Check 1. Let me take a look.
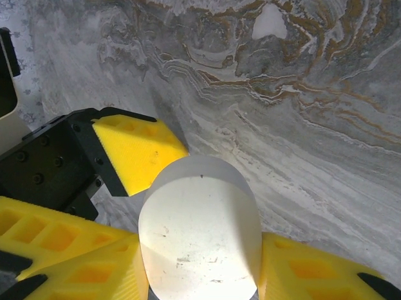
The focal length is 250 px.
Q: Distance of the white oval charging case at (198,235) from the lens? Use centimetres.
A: 7.6
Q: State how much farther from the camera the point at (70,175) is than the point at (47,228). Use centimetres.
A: 6.6
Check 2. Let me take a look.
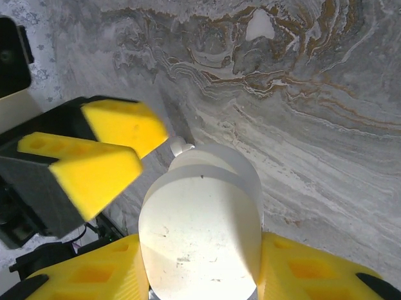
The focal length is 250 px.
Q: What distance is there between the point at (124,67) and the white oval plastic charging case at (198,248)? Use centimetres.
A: 27.5
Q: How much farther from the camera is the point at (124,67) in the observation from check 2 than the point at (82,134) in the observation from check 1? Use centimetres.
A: 14.3
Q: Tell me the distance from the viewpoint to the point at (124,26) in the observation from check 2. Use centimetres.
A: 28.1
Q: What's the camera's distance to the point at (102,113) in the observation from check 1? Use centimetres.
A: 16.2
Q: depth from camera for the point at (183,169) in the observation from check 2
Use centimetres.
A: 7.8
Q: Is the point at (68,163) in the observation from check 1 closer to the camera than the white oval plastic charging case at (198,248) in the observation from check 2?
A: No.
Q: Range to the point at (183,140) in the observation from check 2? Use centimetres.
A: 23.4
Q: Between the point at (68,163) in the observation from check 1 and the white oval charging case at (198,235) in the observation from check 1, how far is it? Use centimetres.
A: 11.7
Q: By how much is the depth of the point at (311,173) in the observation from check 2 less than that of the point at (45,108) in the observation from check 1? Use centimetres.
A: 36.0
